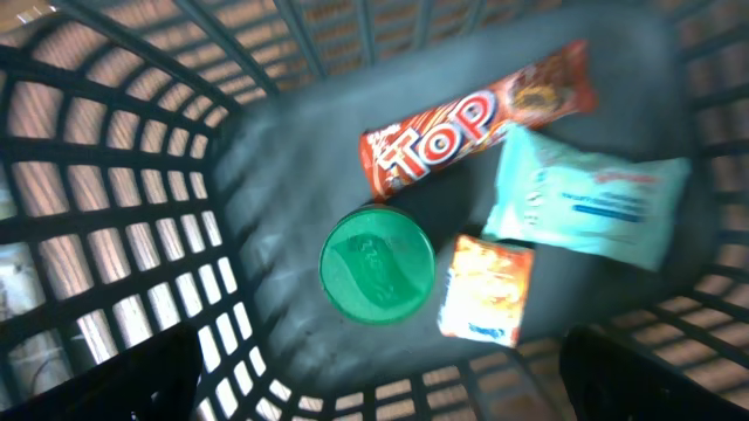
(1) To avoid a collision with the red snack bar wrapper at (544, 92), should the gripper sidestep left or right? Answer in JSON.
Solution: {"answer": "left"}
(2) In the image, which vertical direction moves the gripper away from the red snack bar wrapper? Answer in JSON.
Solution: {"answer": "down"}
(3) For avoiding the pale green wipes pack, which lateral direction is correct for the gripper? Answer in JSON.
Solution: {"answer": "left"}
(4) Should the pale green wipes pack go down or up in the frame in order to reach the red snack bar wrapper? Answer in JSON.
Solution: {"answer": "up"}
